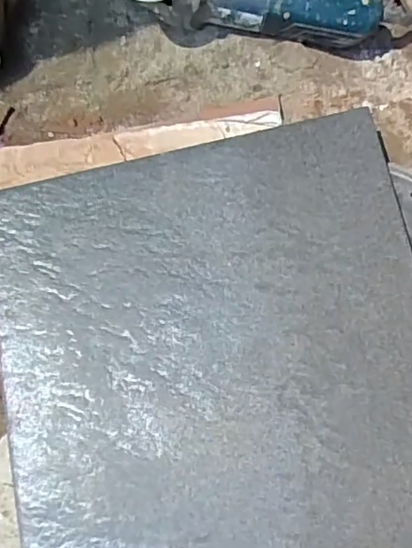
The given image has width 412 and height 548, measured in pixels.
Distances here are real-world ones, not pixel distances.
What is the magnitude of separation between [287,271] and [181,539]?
0.833ft

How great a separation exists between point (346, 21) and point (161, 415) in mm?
439

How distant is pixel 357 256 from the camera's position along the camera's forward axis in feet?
1.649

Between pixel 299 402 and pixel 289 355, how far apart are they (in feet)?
0.139

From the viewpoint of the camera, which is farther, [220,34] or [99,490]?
[220,34]

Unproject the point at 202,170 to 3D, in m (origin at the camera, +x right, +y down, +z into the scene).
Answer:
(-0.005, -0.101, 0.529)

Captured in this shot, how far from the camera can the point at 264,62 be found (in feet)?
2.009

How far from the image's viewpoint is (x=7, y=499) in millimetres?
491

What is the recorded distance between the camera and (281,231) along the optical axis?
51.1cm

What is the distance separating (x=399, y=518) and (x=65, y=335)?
1.084 feet

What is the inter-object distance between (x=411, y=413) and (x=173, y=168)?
0.312 meters

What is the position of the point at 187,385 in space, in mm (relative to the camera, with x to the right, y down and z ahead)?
(-18, 101, 487)

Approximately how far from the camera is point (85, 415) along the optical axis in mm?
485

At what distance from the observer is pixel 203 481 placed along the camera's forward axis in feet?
1.547

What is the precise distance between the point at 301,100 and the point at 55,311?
0.353 metres

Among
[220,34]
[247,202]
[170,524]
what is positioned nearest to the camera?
[170,524]

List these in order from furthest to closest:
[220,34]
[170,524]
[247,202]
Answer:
[220,34] → [247,202] → [170,524]

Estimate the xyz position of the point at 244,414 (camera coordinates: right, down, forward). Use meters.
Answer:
(0.033, 0.125, 0.480)

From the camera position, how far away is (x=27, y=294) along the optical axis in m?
0.512

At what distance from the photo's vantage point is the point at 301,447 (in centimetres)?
47.4

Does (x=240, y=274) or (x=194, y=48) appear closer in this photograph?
(x=240, y=274)

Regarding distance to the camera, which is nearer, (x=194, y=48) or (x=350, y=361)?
(x=350, y=361)

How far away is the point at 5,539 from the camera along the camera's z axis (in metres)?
0.485
